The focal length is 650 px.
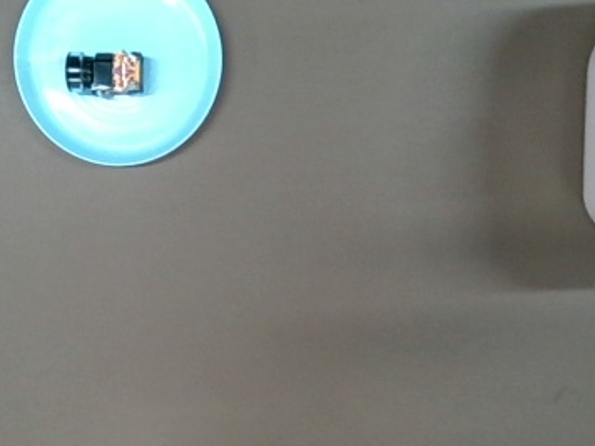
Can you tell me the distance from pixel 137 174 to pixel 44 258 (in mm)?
122

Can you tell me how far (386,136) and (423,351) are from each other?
0.691ft

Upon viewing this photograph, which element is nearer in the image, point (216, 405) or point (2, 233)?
point (2, 233)

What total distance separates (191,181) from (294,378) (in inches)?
8.55

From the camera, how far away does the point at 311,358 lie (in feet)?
2.081

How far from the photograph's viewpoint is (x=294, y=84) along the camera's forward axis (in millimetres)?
605

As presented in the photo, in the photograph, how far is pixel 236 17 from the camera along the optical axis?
593 millimetres

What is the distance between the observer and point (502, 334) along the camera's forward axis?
0.652 m

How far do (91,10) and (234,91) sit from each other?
14.7cm

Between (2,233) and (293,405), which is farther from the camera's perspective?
(293,405)

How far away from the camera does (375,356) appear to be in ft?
2.102

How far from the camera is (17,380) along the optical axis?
605 mm

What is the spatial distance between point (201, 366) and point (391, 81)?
323mm

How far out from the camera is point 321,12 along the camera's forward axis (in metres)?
0.601

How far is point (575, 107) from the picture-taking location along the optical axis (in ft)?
2.082

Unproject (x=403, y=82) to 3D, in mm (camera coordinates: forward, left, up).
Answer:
(616, -94, 127)

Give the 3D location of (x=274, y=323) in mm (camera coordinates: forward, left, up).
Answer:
(627, 23, -97)

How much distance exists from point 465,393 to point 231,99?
36.4 centimetres

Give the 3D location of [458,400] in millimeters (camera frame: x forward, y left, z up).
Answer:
(655, -157, -175)

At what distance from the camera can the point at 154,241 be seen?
1.988 ft
